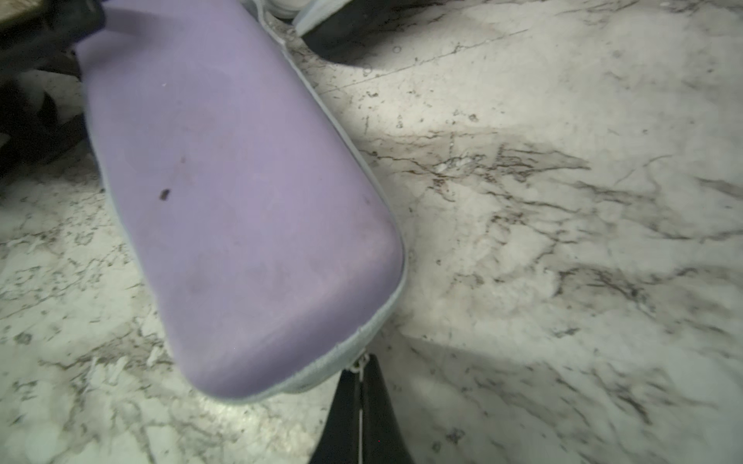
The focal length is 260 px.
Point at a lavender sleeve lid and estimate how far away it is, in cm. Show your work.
Pixel: (256, 219)
Endpoints: (121, 223), (339, 135)
Apparent span = sqrt((339 - 121)^2 + (223 - 135)^2) = 235 px
True span ≈ 8.3 cm
Depth = focal length * true span / apparent span = 260 * 8.3 / 235 = 9.2 cm
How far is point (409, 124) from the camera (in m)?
0.145
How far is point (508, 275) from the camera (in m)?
0.115
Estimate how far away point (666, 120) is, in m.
0.128
